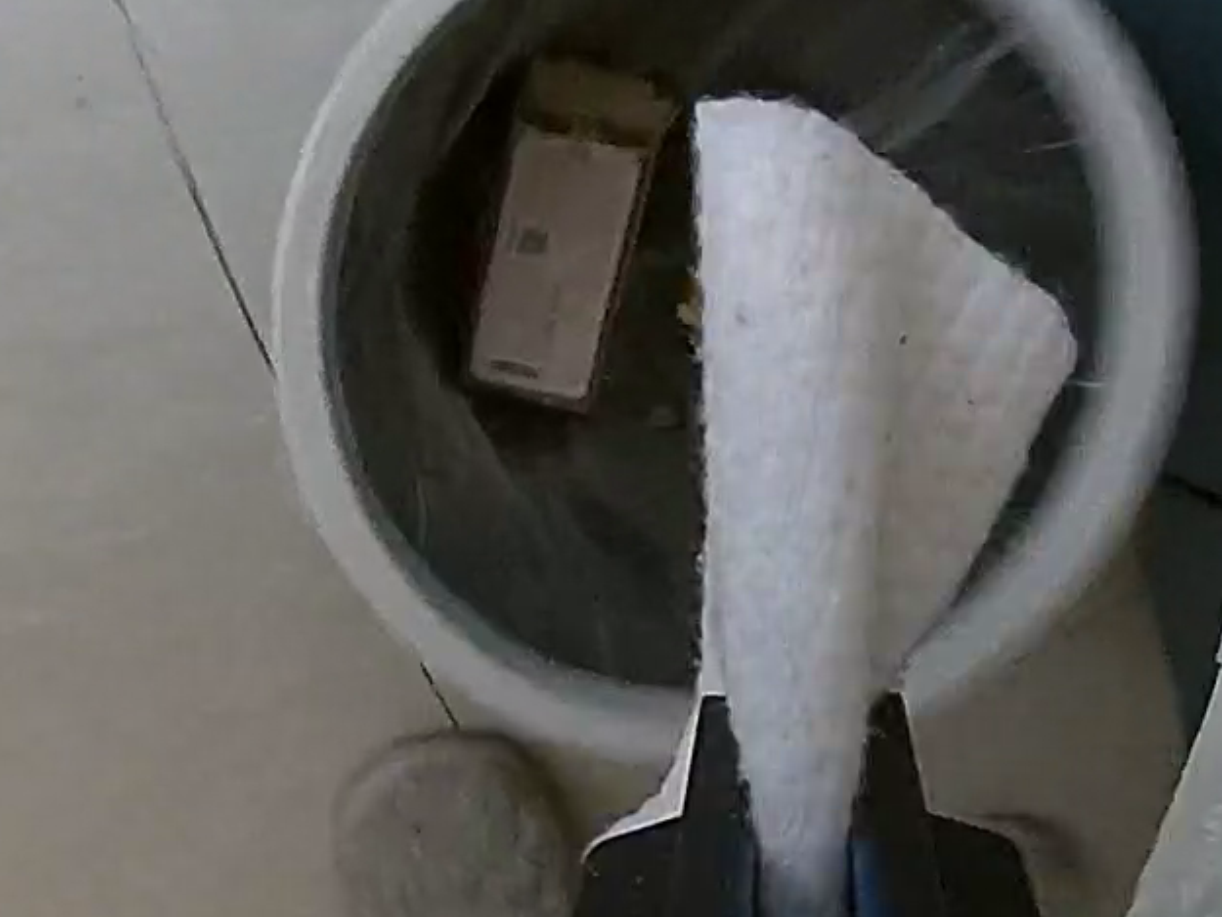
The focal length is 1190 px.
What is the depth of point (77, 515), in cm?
48.2
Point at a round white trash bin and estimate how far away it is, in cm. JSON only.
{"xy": [372, 182], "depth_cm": 26.4}
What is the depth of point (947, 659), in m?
0.34
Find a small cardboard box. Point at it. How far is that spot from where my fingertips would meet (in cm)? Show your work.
Where the fingertips would meet: pixel (775, 714), depth ≈ 13.1 cm
Small cardboard box: pixel (564, 245), depth ≈ 43.6 cm
Forward = object depth − fingertip depth = 43.6 − 13.1 = 30.5 cm
Right of the fingertips ≈ -7.9 cm
Down from the fingertips ≈ -9.4 cm
Total distance = √(forward² + right² + down²) = √(30.5² + (-7.9)² + (-9.4)²) = 32.9 cm
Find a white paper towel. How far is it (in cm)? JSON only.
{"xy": [837, 421], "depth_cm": 12.0}
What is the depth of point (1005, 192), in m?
0.37
